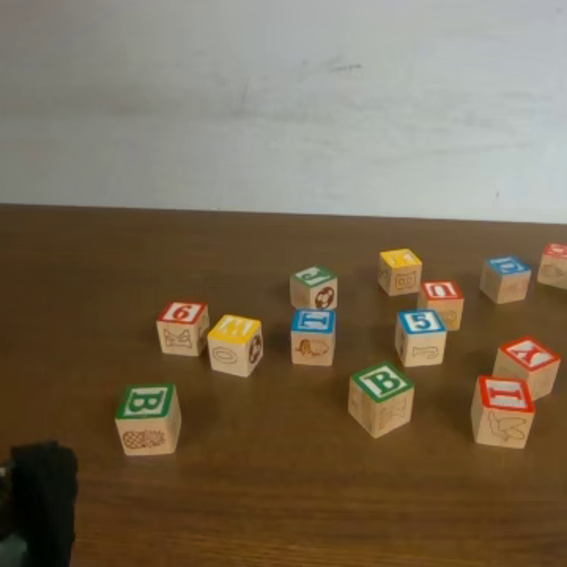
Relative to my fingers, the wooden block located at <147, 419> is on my left.
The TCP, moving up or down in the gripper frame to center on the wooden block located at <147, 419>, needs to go 127mm down.
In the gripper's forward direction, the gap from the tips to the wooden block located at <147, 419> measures 159mm.
